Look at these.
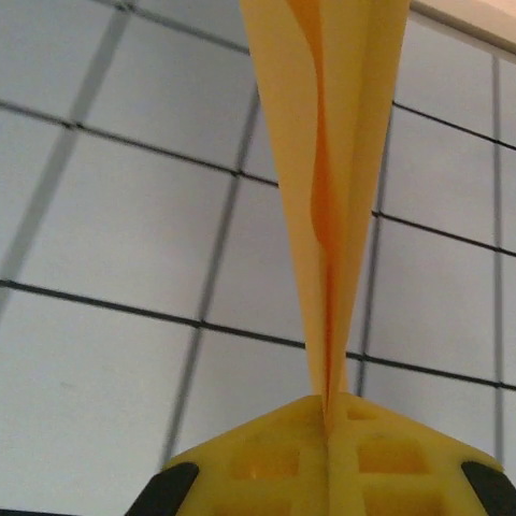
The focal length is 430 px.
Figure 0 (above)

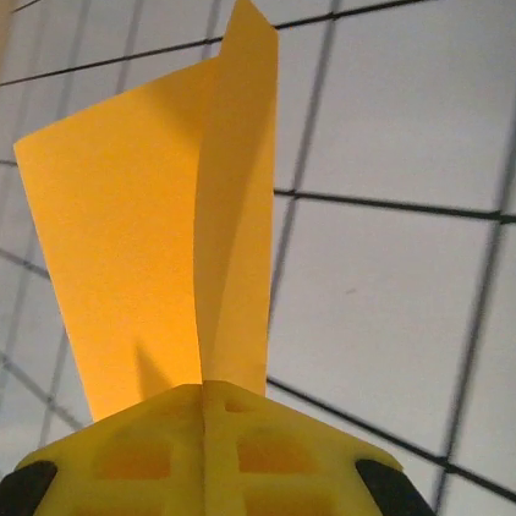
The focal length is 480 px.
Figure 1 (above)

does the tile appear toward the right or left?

right

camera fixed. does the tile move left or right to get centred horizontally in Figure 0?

right

